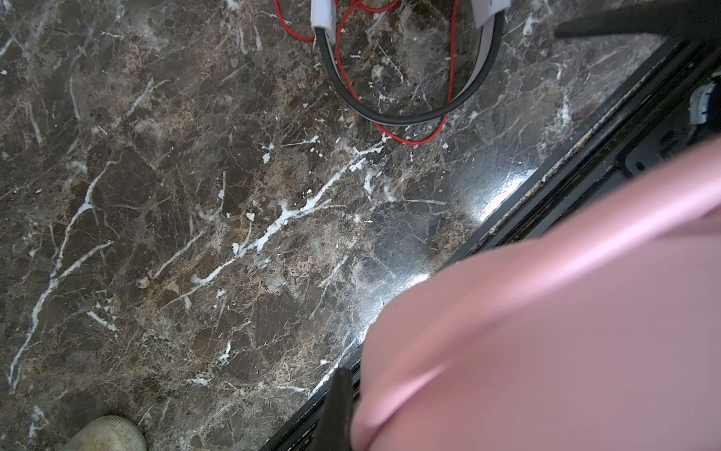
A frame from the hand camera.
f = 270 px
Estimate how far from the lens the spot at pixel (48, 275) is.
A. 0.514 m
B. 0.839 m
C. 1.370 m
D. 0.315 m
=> D
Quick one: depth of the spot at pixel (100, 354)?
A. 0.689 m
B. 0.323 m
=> B
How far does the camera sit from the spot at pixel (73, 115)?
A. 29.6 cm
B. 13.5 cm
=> A
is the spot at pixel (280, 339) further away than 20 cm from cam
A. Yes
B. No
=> A
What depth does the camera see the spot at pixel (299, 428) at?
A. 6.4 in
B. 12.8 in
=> B
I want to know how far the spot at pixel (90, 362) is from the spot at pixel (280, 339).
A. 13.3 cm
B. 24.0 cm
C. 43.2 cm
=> B
